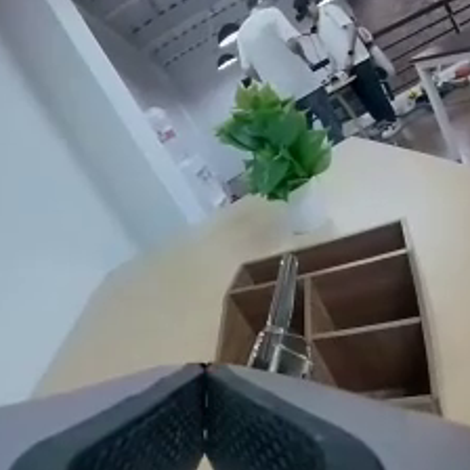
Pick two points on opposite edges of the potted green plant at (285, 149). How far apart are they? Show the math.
Physical size ≈ 13.0 cm
Endpoints: (250, 186), (307, 128)
Size in the image = √((307 - 250)² + (186 - 128)²) = 81 px
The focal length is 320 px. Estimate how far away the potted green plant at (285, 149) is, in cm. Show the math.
Distance from the camera = focal length · physical size / size in the image = 320 · 13.0 / 81 = 51.4 cm
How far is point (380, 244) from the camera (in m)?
0.280
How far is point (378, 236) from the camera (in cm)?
27.9
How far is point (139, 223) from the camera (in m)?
1.475
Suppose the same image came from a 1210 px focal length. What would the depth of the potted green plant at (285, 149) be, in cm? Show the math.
Distance from the camera = focal length · physical size / size in the image = 1210 · 13.0 / 81 = 194.2 cm
